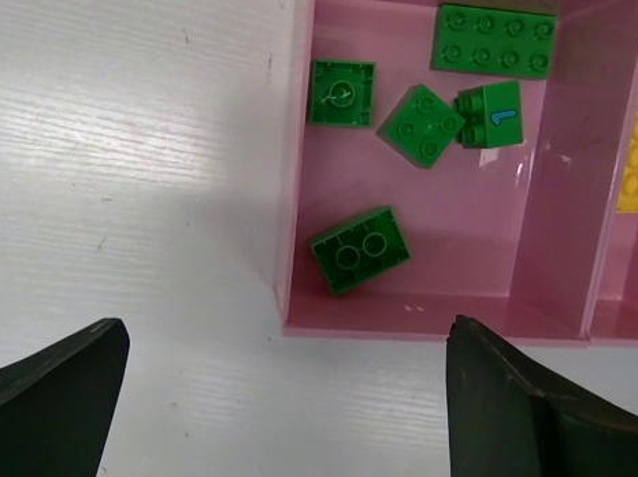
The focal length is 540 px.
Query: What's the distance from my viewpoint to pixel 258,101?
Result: Close to 11.6 in.
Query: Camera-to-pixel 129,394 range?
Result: Close to 12.1 in.
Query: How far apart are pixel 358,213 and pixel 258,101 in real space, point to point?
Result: They're about 3.3 in apart.
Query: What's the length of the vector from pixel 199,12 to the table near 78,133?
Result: I'd say 3.5 in.
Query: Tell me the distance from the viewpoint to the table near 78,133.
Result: Somewhere near 11.1 in.
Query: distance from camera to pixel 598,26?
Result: Pixel 598,26 sits about 10.8 in away.
